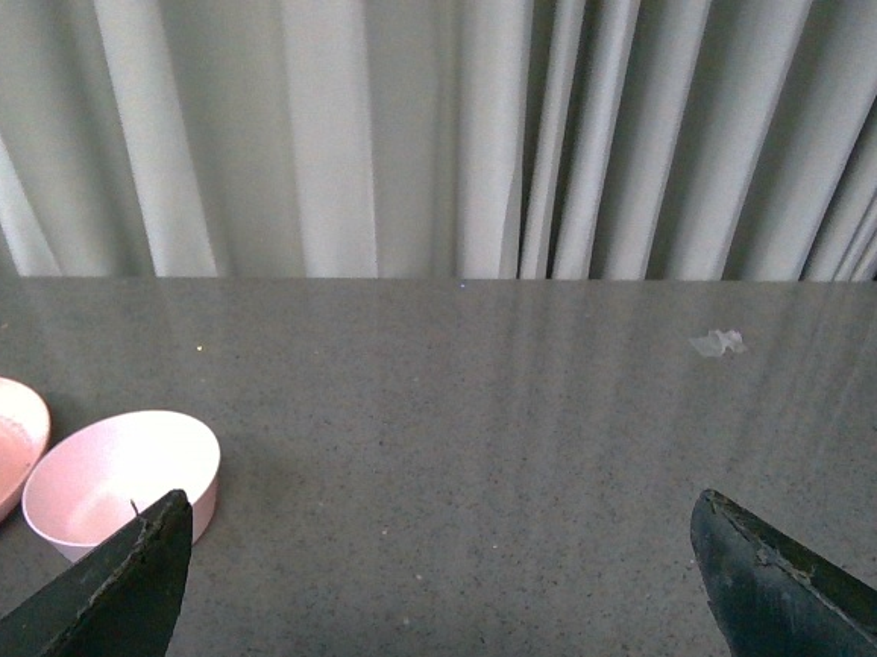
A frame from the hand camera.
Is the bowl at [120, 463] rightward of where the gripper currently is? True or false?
False
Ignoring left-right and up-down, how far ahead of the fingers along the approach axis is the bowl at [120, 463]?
26 centimetres
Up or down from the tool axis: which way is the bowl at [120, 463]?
Down
